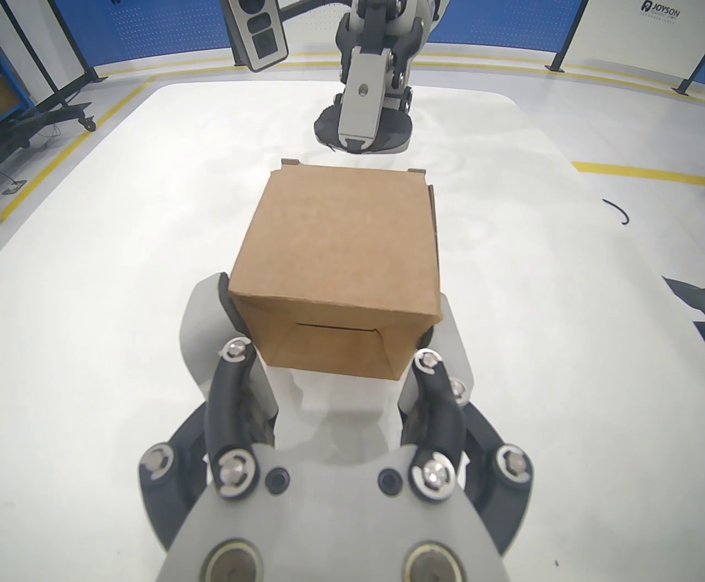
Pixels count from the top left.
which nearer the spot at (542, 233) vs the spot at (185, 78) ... the spot at (542, 233)
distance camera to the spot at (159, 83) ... 217.2 cm
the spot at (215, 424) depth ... 6.6 cm
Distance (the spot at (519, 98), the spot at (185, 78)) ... 277.6 cm
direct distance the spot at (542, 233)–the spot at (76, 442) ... 37.3 cm
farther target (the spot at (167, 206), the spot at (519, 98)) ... the spot at (519, 98)
